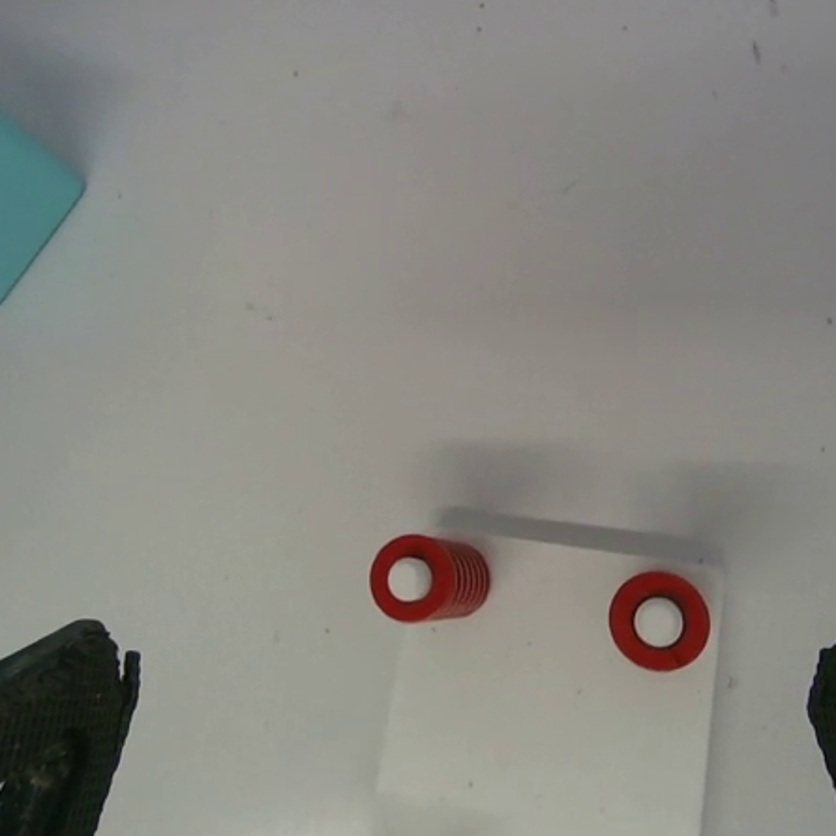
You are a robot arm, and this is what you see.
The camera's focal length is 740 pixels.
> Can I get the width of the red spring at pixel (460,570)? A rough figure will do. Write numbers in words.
Three centimetres
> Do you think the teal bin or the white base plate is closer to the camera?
The white base plate
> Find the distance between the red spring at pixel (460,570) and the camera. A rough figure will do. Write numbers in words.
Twenty-five centimetres
